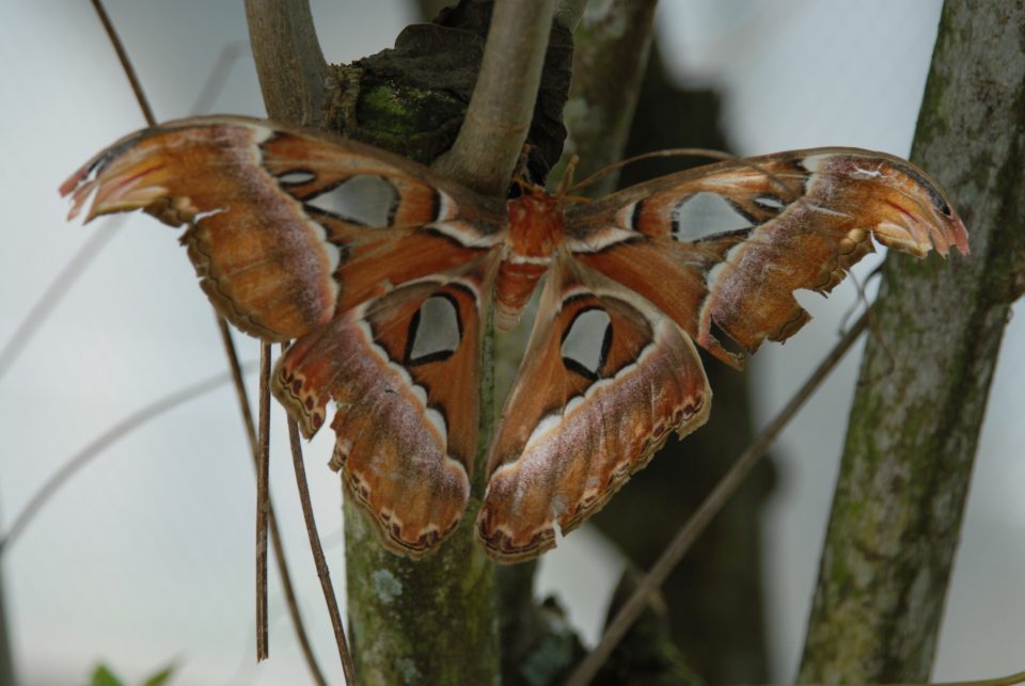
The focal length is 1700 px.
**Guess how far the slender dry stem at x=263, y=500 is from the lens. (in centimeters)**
41.1 centimeters.

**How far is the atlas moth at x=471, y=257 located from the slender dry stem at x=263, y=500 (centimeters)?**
7.8 centimeters.

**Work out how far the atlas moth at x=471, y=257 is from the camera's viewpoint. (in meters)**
0.419 meters.

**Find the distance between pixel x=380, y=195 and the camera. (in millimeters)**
397 millimeters.

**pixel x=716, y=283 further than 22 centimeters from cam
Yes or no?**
Yes.

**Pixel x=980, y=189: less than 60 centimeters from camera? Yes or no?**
Yes.

